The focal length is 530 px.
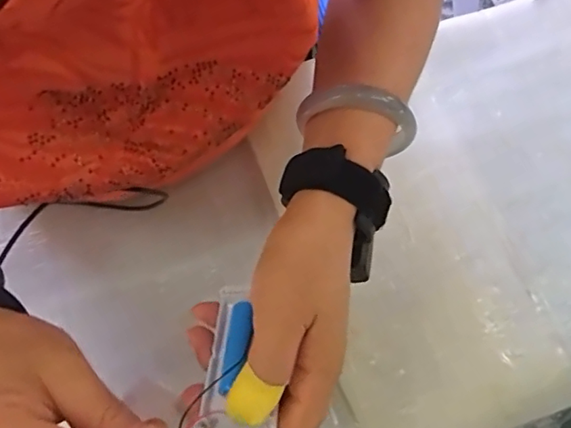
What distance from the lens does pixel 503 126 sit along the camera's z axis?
17.95 inches

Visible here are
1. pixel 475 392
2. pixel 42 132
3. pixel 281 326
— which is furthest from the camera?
pixel 475 392

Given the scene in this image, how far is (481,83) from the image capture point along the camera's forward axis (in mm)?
472

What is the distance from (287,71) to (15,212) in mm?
330

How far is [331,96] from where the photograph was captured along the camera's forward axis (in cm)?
31.1

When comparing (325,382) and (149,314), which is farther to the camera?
(149,314)

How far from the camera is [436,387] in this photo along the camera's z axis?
394 millimetres

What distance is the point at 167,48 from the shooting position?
0.26m

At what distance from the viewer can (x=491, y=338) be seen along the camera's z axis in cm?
39.6

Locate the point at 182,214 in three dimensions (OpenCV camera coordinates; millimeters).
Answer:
(-87, -1, 473)

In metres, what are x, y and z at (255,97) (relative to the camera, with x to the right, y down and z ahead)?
(-0.015, -0.063, 0.282)

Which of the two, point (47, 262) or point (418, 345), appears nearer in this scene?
point (418, 345)

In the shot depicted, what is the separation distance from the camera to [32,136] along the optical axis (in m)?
0.27

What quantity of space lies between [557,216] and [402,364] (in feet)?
0.59

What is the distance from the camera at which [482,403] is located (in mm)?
386

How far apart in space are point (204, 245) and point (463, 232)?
0.706 ft

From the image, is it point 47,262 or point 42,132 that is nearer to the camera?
point 42,132

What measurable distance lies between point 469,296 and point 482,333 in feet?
0.10

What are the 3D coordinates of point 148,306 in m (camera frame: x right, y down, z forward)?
(-0.106, 0.072, 0.442)

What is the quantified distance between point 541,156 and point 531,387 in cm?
19.3

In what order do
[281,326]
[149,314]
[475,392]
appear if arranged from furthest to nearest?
[149,314], [475,392], [281,326]

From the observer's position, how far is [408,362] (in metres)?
0.40

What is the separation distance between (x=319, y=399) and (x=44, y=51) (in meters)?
0.20
